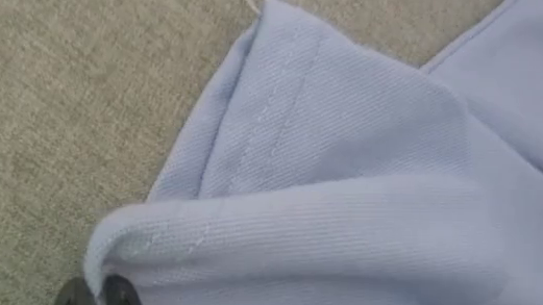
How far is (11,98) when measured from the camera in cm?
10.9

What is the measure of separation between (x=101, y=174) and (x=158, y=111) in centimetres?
2.3

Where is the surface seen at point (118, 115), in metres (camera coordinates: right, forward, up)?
(-0.037, 0.126, 0.010)

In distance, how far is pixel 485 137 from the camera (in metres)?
0.206

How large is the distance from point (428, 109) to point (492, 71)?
7.1 centimetres

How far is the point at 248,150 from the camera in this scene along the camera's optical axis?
0.463 ft

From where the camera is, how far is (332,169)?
0.151 meters

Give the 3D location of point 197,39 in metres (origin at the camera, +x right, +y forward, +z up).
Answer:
(-0.020, 0.145, 0.031)

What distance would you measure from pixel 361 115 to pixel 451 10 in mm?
99

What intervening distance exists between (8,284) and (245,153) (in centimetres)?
6.9

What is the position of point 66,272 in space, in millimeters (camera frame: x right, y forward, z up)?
(-46, 110, -27)

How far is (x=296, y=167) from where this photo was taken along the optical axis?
146mm

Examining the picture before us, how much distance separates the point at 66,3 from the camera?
12.3 centimetres

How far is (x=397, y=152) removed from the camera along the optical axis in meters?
0.162

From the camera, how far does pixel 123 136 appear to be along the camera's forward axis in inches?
4.93

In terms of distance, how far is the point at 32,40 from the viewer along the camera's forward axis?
0.115 metres
